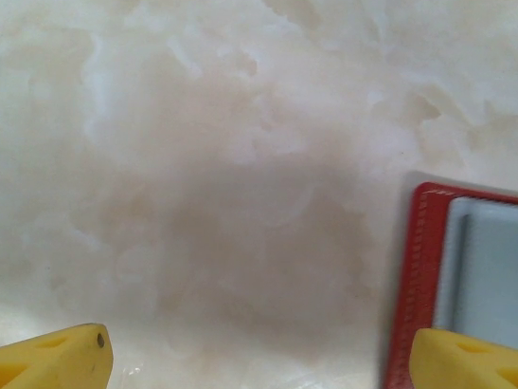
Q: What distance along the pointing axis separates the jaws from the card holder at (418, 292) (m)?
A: 0.036 metres.
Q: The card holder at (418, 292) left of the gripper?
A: No.
